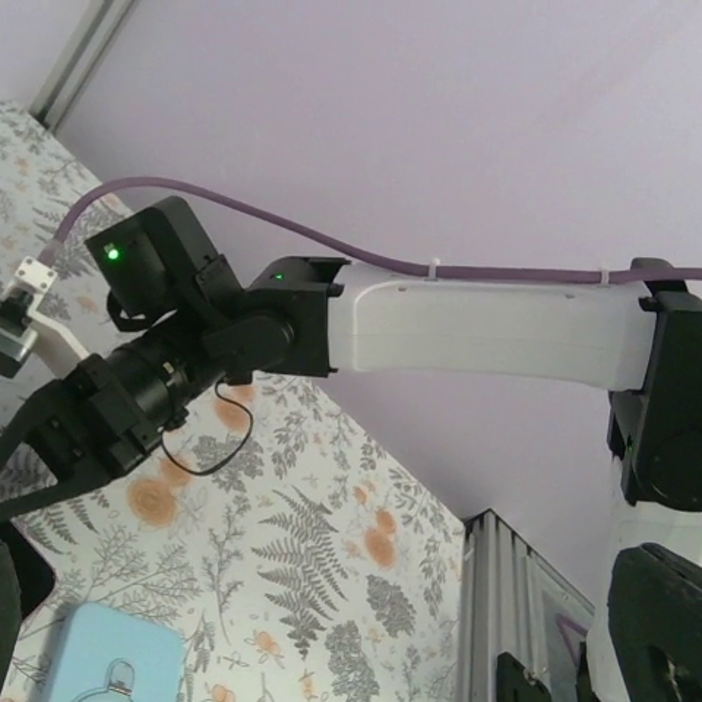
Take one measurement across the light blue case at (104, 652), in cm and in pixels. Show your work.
Real size ≈ 7.8 cm
Edge pixels: (56, 652), (183, 652)
Size in pixels = 183 - 56 = 127 px
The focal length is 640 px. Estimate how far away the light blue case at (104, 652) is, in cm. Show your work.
Distance = focal length · real size / size in pixels = 640 · 7.8 / 127 = 39.3 cm
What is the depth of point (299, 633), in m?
0.48
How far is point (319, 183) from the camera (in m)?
0.70
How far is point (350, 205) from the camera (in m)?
0.70
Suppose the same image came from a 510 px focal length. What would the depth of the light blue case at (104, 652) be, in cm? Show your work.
Distance = focal length · real size / size in pixels = 510 · 7.8 / 127 = 31.3 cm
